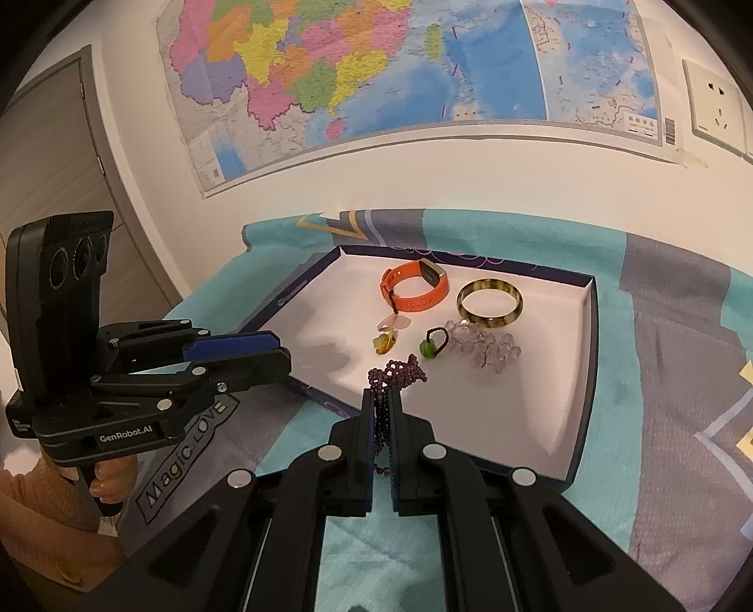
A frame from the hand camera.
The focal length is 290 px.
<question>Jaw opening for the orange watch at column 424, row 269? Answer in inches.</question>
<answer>Roughly 2.5 in.</answer>
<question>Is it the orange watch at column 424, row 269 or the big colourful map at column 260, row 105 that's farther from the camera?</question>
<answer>the big colourful map</answer>
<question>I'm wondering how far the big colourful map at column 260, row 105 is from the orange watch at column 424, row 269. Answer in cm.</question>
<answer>Estimated: 41.0 cm.</answer>
